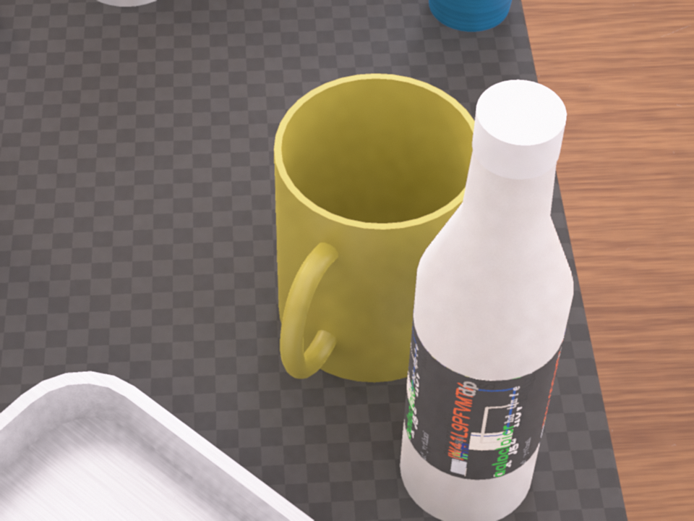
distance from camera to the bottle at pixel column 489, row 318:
0.554 metres
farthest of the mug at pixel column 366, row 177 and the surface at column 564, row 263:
The mug at pixel column 366, row 177
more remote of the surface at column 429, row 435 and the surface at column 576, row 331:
The surface at column 576, row 331
